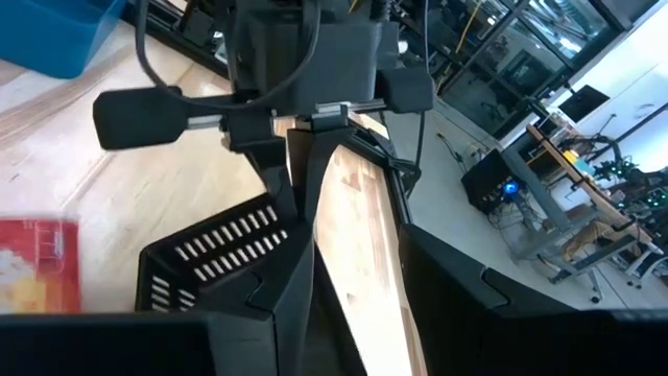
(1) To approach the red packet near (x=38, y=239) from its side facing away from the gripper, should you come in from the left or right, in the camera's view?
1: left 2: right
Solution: 1
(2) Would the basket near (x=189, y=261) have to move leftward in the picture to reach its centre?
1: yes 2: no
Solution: 2
